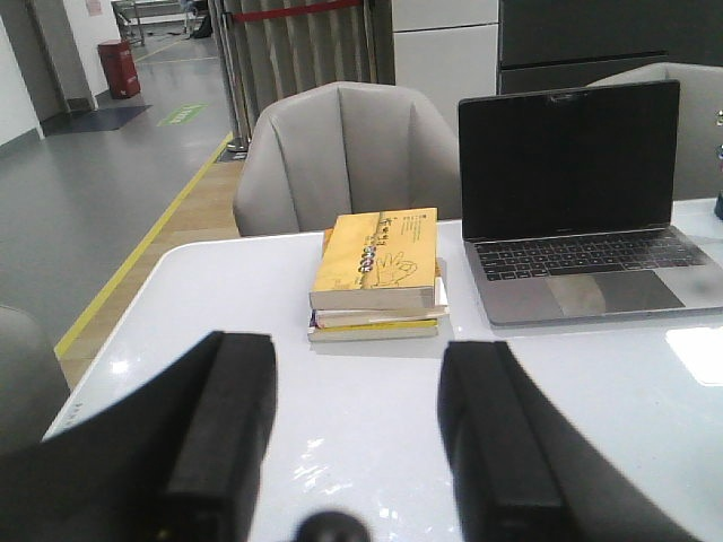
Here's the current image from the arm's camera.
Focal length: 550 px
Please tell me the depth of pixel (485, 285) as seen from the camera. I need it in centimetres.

71.4 cm

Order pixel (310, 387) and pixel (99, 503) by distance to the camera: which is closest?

pixel (99, 503)

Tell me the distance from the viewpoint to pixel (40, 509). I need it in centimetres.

6.0 cm

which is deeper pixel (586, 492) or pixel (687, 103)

pixel (687, 103)

